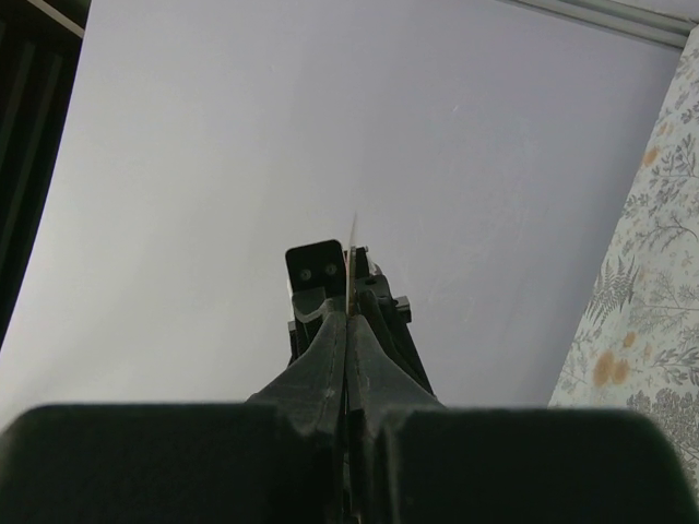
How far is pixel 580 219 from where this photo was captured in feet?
2.371

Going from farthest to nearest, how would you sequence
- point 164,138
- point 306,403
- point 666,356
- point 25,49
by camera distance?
point 25,49, point 164,138, point 666,356, point 306,403

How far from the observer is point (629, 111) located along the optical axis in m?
0.711

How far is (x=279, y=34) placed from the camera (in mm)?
766

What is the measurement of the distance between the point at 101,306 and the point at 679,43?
1.008 metres

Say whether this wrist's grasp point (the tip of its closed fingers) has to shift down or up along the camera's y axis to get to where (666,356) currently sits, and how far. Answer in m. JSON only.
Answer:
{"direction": "down", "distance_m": 0.072}

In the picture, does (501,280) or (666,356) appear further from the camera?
(501,280)

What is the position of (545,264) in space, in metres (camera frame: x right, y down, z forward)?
(0.304, 0.004, 0.730)

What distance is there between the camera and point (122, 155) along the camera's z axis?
0.802 m

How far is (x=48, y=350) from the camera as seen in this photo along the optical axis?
83.1 cm

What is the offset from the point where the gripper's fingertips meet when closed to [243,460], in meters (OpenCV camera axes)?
(-0.007, -0.007, -0.118)

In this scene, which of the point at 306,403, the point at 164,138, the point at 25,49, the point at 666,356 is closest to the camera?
the point at 306,403

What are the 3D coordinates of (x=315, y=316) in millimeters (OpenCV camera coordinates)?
(-19, 30, 264)

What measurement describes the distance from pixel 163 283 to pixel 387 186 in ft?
1.347

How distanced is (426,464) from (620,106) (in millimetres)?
832

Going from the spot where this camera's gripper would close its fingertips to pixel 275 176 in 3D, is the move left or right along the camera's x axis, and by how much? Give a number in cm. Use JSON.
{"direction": "left", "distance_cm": 12.0}

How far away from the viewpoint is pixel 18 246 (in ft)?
6.895

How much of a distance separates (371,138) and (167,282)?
0.417 meters

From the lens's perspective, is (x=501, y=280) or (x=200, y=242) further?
(x=200, y=242)

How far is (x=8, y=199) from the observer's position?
2.046m

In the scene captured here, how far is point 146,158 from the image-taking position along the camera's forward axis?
79.8 cm

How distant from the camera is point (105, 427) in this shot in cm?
3.3

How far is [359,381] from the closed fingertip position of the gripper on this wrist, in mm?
59

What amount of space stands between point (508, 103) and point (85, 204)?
0.722 m

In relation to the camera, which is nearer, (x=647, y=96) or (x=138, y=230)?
(x=647, y=96)

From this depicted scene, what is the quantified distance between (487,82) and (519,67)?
53 millimetres

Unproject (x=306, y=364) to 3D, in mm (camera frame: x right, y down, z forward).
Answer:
(-9, 22, 100)
